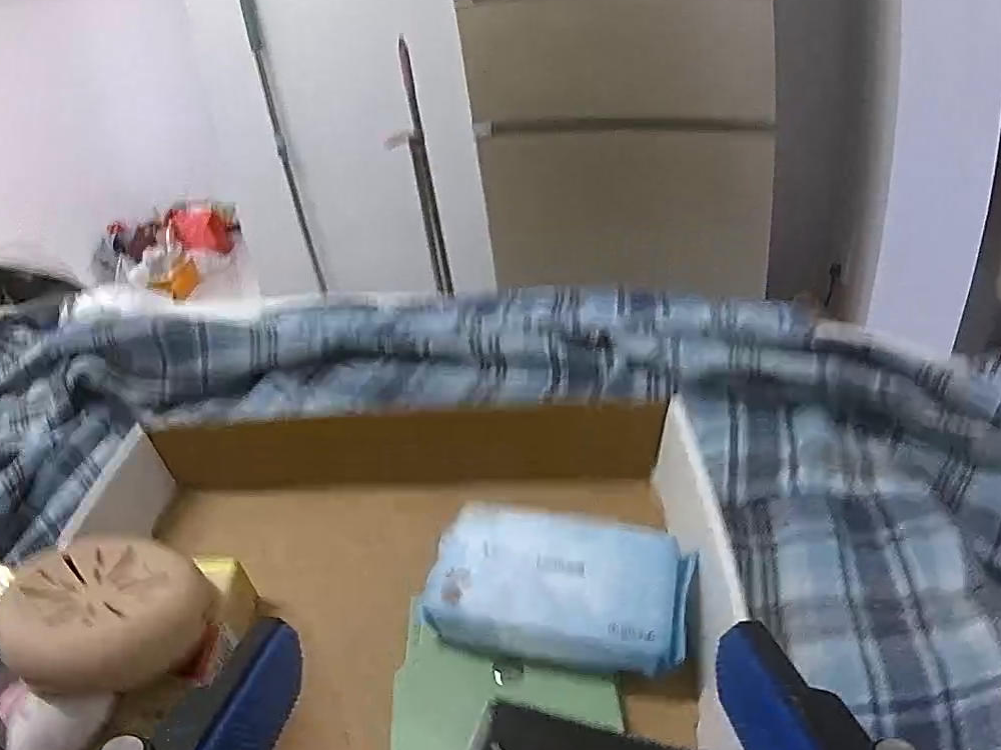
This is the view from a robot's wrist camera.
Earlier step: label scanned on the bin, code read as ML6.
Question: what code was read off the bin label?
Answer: ML6

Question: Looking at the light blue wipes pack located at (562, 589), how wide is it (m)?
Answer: 0.047 metres

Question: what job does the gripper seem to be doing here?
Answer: It seems to be picking or placing items in an open cardboard box.

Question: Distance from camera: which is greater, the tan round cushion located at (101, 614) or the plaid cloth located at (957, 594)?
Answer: the plaid cloth

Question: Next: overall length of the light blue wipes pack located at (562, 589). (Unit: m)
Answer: 0.081 metres

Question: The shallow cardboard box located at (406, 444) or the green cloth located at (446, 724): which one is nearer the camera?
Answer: the green cloth

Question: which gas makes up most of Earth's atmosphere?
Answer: nitrogen

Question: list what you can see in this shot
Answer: An open box holding a soft blue pack, a flat green item, a round tan object and a yellow box, with plaid fabric around it and pale cabinet-like panels behind.

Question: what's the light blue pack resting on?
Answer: a flat green item

